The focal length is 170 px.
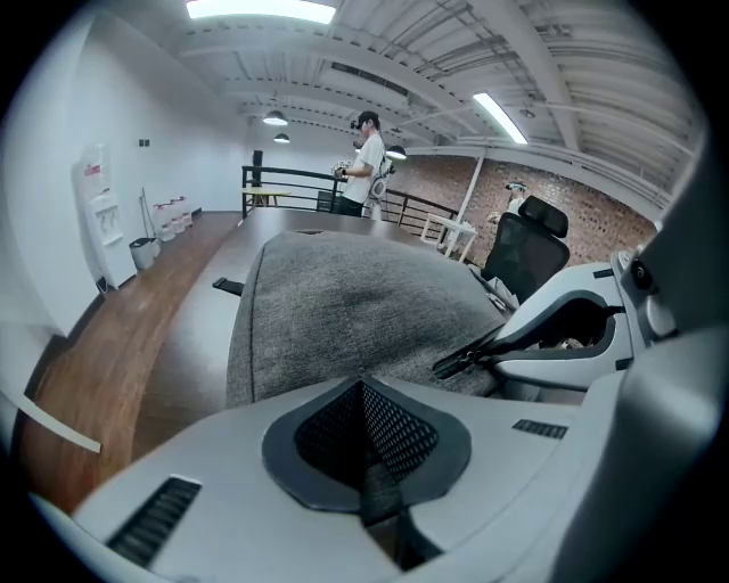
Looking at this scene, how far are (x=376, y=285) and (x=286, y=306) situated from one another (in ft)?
0.240

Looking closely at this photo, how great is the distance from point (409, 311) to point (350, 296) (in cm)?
4.7

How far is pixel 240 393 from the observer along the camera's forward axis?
3.13 inches

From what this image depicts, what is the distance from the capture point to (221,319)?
202 mm

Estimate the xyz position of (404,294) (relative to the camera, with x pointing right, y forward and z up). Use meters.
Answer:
(0.037, 0.138, -0.007)

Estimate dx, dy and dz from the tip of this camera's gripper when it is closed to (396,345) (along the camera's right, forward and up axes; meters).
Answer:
(0.018, 0.003, 0.012)

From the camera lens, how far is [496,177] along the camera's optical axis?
2.589m

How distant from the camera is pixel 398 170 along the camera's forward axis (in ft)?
15.906

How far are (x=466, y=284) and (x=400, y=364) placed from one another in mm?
134

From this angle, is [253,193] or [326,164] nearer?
[253,193]

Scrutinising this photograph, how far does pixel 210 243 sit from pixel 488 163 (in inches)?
208.69

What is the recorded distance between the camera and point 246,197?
7.577 ft

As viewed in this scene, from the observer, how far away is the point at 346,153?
411.5cm

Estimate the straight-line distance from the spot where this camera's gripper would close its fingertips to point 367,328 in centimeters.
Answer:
2.5

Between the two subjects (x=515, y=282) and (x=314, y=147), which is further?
(x=314, y=147)

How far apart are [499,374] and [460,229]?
3157mm

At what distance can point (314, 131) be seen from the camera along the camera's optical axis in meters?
3.491

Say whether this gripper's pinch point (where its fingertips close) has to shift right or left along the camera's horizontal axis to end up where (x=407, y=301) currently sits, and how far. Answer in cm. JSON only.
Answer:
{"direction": "right", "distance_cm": 3.0}

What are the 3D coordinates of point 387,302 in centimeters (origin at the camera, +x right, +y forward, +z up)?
(2.2, 13.1, -1.2)

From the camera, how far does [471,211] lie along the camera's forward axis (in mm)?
3182

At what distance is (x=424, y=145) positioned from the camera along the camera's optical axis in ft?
12.853

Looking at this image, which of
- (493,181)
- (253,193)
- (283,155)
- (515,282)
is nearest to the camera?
(515,282)

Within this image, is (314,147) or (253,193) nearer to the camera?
(253,193)

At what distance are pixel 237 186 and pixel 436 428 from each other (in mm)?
4841

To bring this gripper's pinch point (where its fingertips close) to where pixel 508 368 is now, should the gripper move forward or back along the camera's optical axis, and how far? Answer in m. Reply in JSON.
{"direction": "back", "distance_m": 0.023}

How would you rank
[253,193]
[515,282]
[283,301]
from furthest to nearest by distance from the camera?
[253,193] > [515,282] > [283,301]

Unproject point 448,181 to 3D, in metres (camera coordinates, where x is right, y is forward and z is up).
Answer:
(2.168, 3.518, 2.573)
